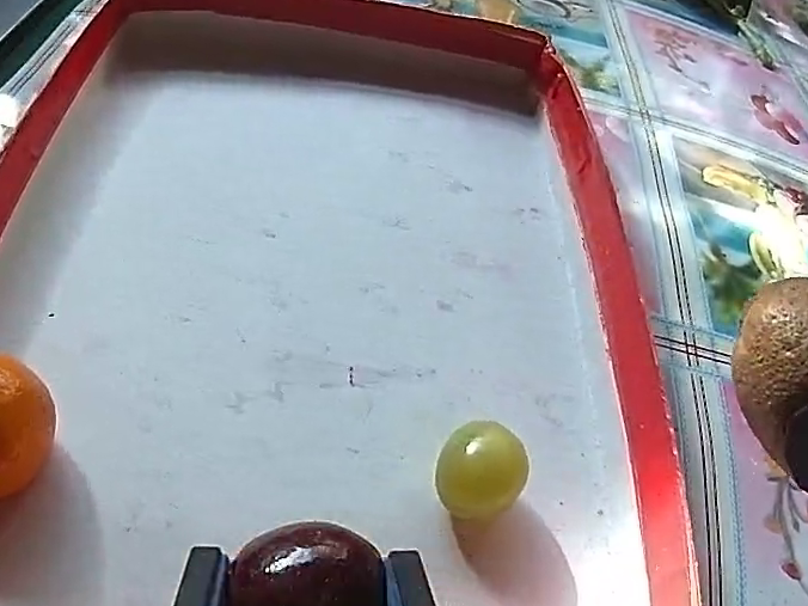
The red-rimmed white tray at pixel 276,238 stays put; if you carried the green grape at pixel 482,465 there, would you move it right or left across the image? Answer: Left.
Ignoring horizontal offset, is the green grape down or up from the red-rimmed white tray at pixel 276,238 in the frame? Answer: Down.
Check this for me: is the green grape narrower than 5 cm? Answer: Yep.
